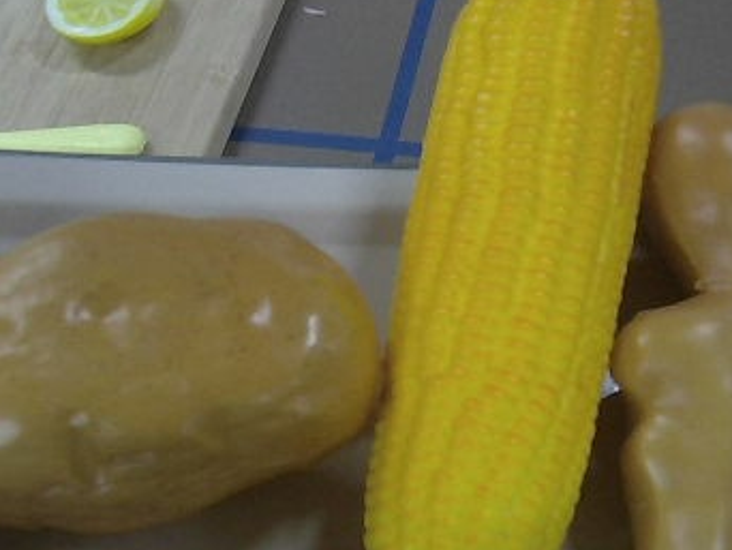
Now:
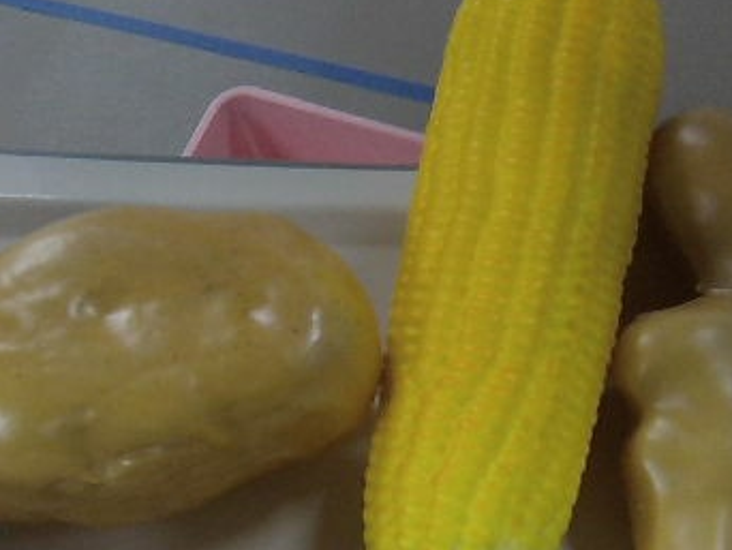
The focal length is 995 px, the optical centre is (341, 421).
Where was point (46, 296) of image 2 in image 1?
moved
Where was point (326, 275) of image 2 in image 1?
moved
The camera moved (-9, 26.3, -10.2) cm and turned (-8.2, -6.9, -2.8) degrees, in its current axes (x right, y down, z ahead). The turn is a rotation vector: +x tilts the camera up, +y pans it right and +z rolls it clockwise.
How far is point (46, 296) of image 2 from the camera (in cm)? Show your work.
Same point in image 1: it moved, so can't triangulate
Depth ≈ 18.4 cm
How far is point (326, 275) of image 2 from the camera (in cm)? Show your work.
Same point in image 1: it moved, so can't triangulate
Depth ≈ 19.2 cm
